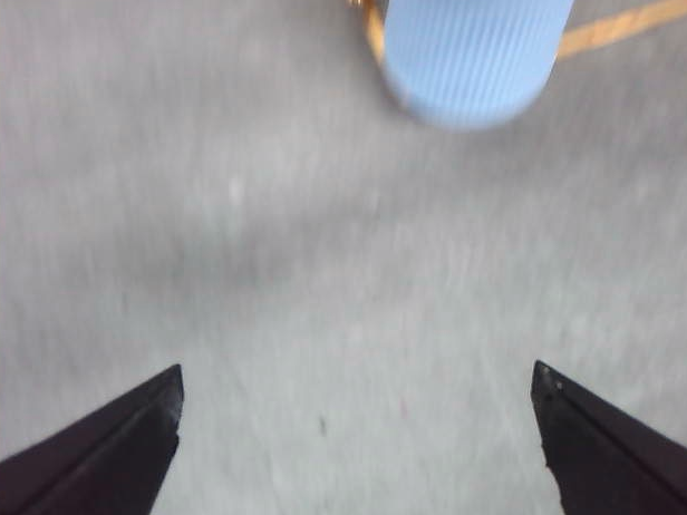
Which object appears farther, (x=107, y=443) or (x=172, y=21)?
(x=172, y=21)

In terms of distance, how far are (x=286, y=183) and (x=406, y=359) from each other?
0.118 metres

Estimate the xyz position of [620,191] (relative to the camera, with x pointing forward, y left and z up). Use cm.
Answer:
(28.4, -15.7, 3.8)

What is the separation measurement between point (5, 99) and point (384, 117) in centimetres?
21.4

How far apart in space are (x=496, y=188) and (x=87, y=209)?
0.745ft

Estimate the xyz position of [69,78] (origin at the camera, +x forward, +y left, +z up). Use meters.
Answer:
(0.293, 0.155, 0.101)

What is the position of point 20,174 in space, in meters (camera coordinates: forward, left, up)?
(0.286, 0.178, 0.046)

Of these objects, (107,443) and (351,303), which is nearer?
(107,443)

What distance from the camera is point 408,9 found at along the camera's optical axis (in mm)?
216

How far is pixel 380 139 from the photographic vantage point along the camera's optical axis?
0.289 metres

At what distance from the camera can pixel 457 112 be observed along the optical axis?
0.801 feet

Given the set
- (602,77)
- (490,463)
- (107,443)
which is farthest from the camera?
(602,77)

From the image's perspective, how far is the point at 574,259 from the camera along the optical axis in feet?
0.918

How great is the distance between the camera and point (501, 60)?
216 millimetres

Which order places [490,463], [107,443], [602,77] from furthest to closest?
[602,77] → [490,463] → [107,443]

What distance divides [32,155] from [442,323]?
0.244 metres

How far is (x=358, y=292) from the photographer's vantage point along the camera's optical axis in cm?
27.8

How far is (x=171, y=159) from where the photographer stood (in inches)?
11.30

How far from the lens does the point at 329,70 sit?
29.4cm

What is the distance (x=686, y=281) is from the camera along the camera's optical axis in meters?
0.278

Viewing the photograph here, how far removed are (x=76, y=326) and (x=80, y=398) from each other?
0.038m

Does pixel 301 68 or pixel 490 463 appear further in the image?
pixel 301 68

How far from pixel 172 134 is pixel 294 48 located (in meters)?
0.086
